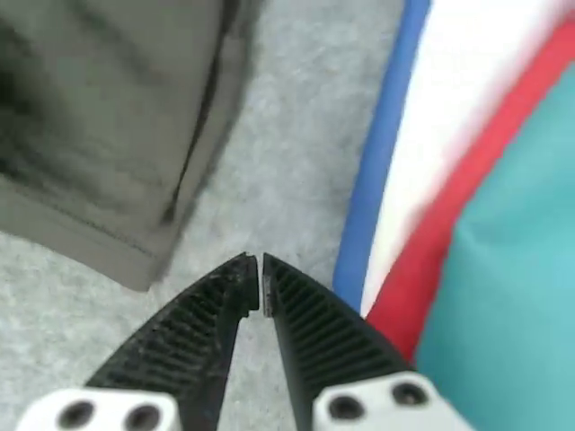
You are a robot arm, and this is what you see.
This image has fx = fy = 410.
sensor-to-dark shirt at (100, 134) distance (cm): 14.4
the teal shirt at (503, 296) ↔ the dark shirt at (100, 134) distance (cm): 13.3
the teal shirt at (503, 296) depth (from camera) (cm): 9.6
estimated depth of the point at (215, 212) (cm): 15.5
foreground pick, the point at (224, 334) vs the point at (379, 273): point at (224, 334)
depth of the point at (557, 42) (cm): 10.1
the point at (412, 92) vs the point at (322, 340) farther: point at (412, 92)
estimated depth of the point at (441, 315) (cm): 10.0
